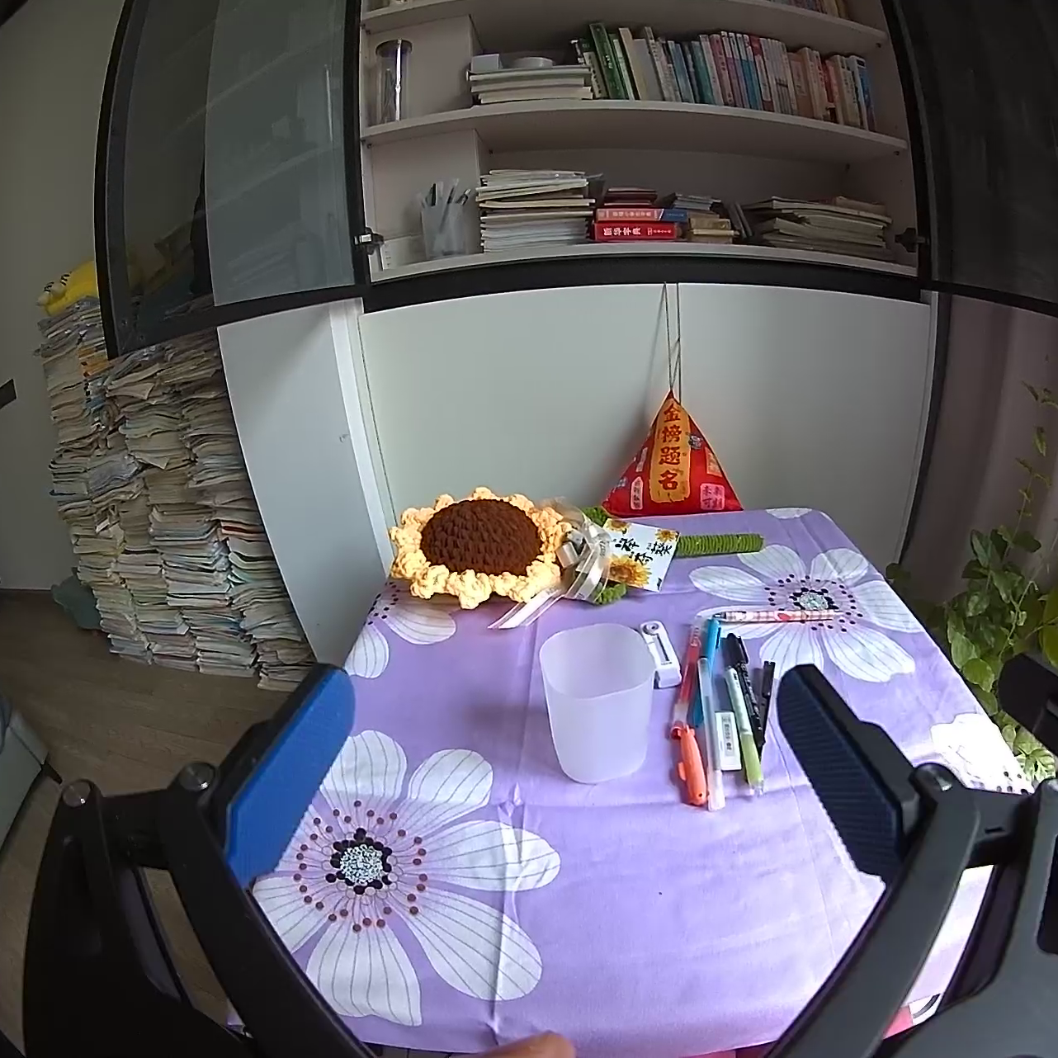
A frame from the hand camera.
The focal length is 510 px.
farther from camera: the pink pen or the purple flowered cloth?
=> pink pen
Give your best guess for how wide the frosted plastic cup is. (in cm)
=> 6.6
checking depth order, the frosted plastic cup or the crocheted sunflower nearer the camera?
=> frosted plastic cup
What's the depth to the red pyramid pouch (cm)?
=> 72.9
